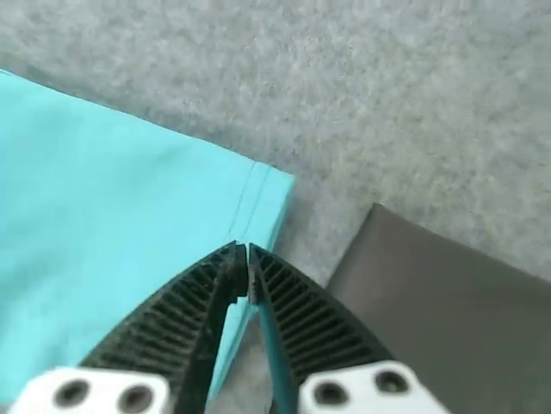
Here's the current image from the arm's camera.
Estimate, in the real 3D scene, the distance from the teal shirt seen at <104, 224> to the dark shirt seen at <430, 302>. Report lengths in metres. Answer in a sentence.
I get 0.166 meters.
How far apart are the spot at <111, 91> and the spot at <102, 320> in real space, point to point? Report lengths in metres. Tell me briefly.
0.108 meters or so.
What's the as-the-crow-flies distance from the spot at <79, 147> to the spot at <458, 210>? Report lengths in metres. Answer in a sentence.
I'd say 0.193 meters.
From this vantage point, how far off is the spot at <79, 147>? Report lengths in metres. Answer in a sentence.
The camera is 0.180 meters from the spot at <79, 147>.
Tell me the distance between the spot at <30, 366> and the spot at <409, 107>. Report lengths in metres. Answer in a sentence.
That's roughly 0.224 meters.
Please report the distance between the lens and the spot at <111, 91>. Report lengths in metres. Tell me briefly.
0.181 meters.
